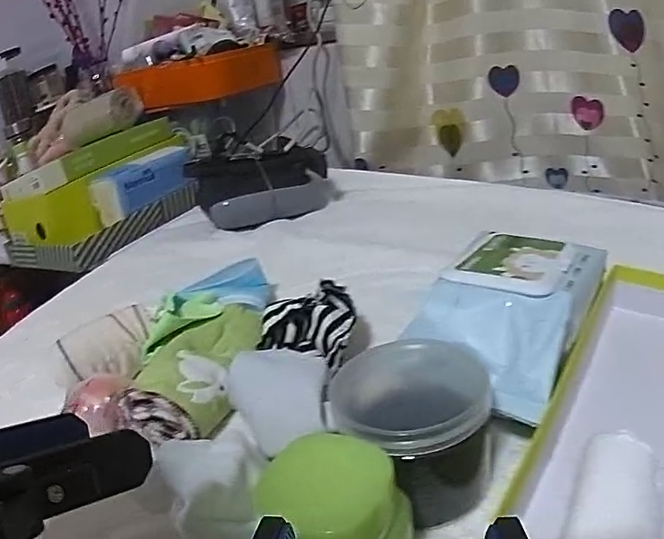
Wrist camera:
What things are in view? Rolled cloths, lidded containers, a wipes pack, boxes, an orange bin and a heart-patterned curtain
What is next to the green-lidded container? A dark container with a clear lid is right next to it.
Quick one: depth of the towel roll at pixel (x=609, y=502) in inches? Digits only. 7.4
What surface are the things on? A white cloth-like surface
